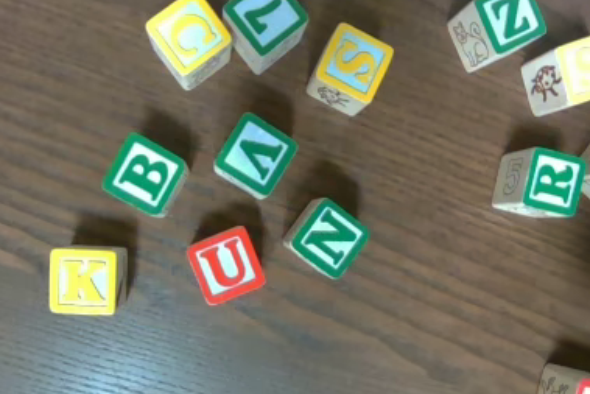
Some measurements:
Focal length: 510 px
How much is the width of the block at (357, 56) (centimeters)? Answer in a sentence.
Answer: The estimated width of the block at (357, 56) is 3.0 centimeters.
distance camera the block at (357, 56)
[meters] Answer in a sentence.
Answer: The block at (357, 56) is at a depth of 0.239 meters.
